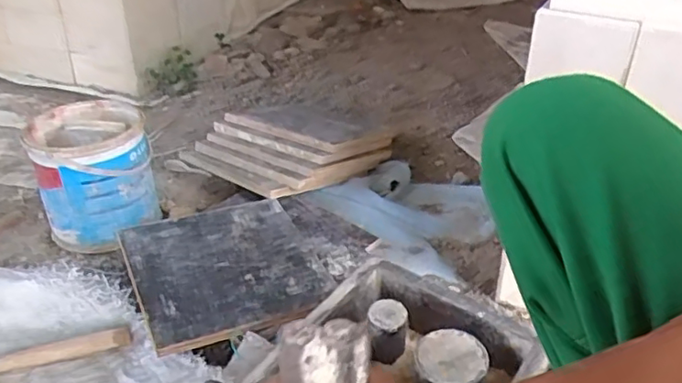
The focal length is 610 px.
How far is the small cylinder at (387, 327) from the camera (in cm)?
69.1
